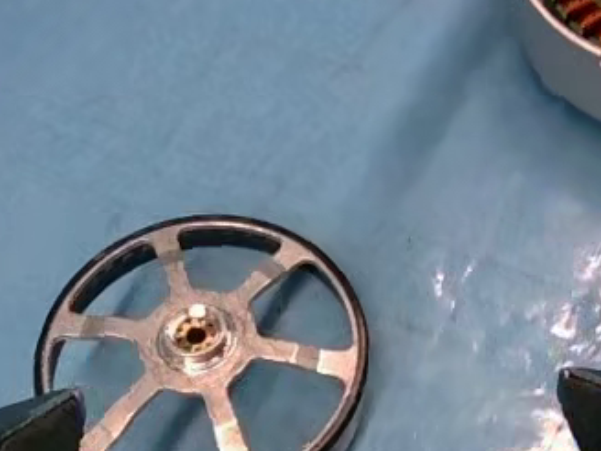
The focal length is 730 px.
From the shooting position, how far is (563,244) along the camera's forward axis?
0.185 meters

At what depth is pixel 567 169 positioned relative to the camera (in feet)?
0.633

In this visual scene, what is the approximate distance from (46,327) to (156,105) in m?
0.080

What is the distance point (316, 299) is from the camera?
188mm

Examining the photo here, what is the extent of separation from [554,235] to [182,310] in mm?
96

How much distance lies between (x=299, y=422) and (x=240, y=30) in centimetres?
12.5

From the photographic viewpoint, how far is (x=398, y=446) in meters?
0.169

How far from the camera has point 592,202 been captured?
0.188 meters

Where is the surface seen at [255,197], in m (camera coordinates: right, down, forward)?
(-0.013, -0.008, 0.208)

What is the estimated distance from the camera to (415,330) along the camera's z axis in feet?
0.592

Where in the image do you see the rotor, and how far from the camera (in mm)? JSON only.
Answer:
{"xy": [200, 362], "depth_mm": 177}

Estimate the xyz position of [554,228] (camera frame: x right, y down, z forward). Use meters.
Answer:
(0.064, 0.001, 0.188)

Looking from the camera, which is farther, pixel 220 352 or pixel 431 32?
pixel 431 32

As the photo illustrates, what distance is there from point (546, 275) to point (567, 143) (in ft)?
0.122

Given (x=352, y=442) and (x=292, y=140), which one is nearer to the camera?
(x=352, y=442)

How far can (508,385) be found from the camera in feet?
0.551

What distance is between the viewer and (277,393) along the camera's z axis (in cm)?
17.7
